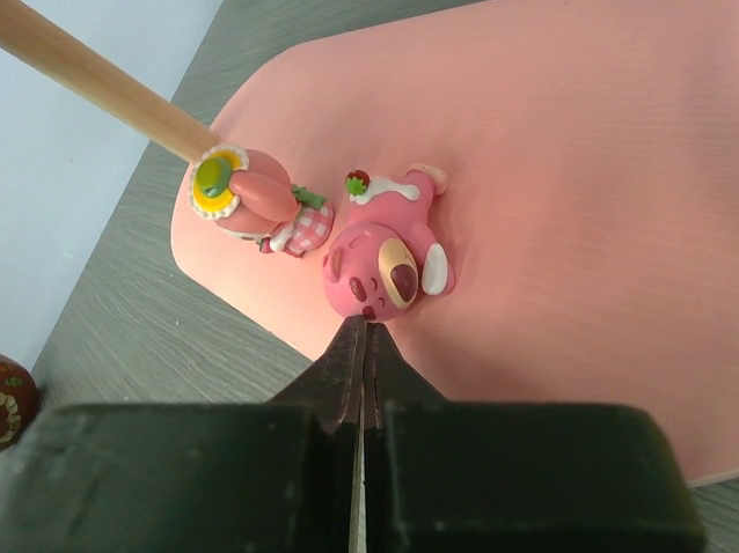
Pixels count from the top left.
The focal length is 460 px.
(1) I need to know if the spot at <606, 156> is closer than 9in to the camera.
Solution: Yes.
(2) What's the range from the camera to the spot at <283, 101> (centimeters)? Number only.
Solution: 29.6
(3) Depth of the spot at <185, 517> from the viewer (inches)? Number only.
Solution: 1.2
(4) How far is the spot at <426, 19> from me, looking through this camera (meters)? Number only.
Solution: 0.228
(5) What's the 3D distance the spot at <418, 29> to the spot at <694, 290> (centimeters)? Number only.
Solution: 18.4
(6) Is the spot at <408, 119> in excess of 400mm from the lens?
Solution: No.
